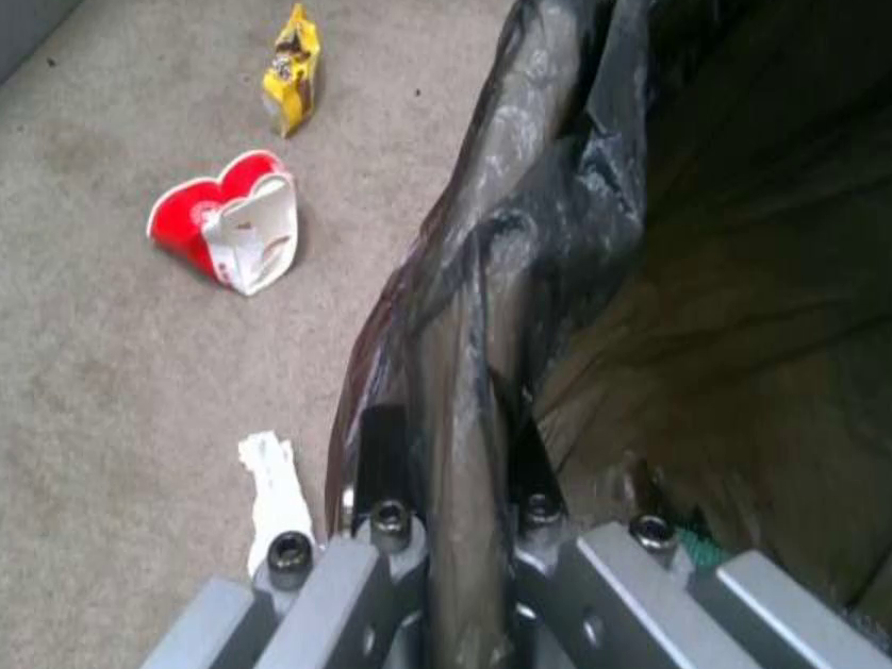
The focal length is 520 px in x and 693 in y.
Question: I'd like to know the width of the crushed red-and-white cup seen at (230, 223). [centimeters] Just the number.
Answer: 11.4

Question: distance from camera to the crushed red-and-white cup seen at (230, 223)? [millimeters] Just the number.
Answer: 453

